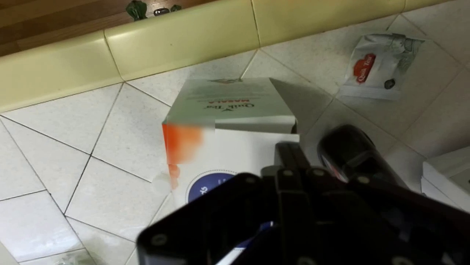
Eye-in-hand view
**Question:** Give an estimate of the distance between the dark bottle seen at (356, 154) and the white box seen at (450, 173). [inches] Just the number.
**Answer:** 5.1

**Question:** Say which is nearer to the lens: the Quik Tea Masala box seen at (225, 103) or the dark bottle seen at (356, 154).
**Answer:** Quik Tea Masala box

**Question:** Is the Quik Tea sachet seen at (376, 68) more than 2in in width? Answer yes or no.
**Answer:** yes

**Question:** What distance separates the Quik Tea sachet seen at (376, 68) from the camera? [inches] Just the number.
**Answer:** 11.8

